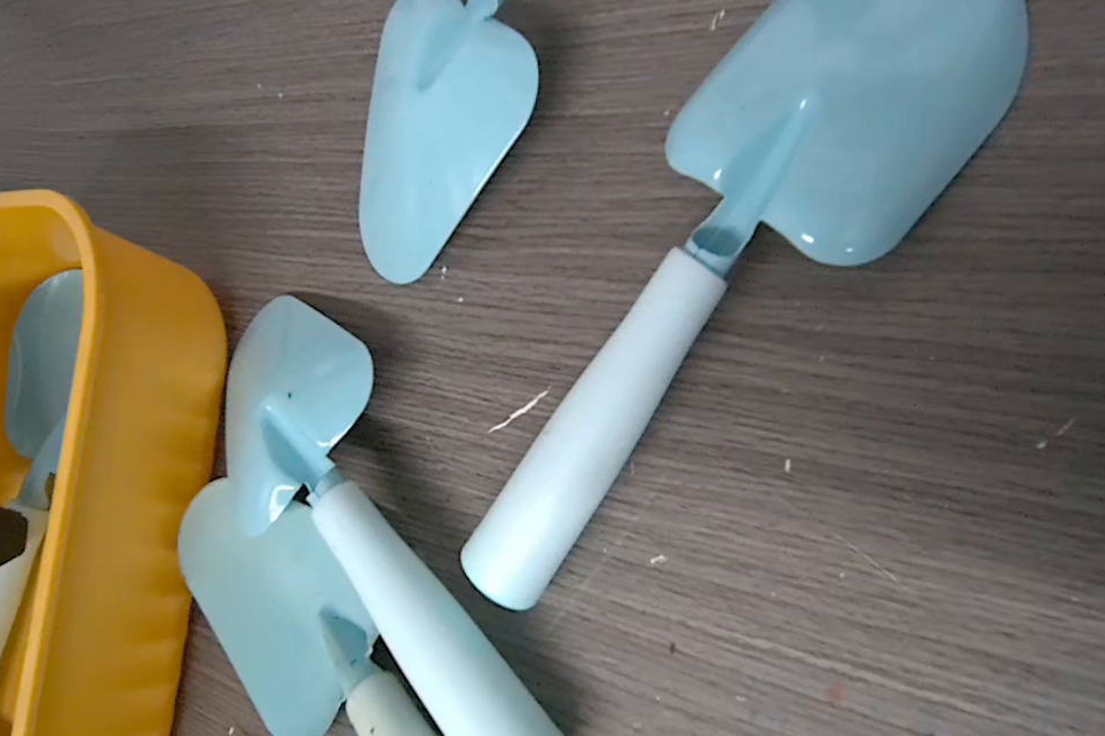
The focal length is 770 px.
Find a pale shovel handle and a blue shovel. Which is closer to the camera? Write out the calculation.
Pale shovel handle: at (496, 725), depth: about 20.3 cm
Blue shovel: at (862, 90), depth: about 18.2 cm
Compare the depths: 18.2 < 20.3
Answer: blue shovel
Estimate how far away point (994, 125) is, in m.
0.182
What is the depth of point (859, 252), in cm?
18.1
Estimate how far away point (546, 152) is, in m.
0.251
